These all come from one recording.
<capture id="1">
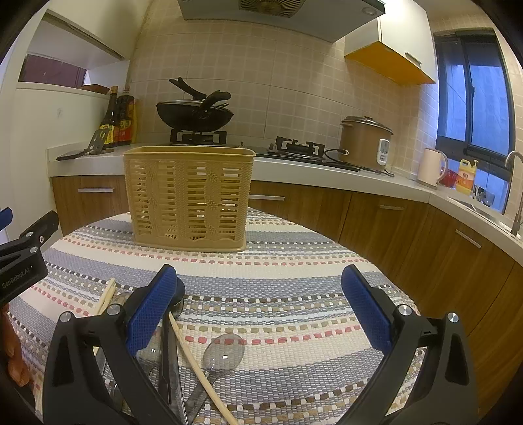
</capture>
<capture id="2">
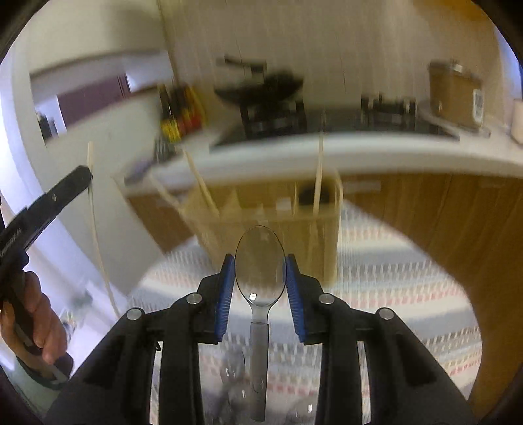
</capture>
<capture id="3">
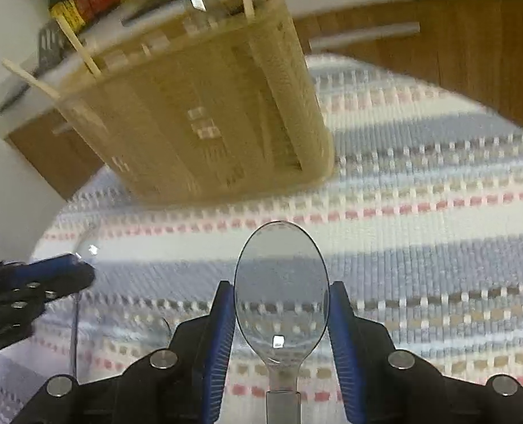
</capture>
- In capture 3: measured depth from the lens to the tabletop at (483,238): 192 millimeters
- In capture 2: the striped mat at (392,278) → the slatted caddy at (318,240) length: 150 millimeters
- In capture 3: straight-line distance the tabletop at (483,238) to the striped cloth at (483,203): 27 millimeters
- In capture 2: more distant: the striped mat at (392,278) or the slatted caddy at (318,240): the striped mat
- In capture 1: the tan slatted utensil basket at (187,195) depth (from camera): 251 millimeters
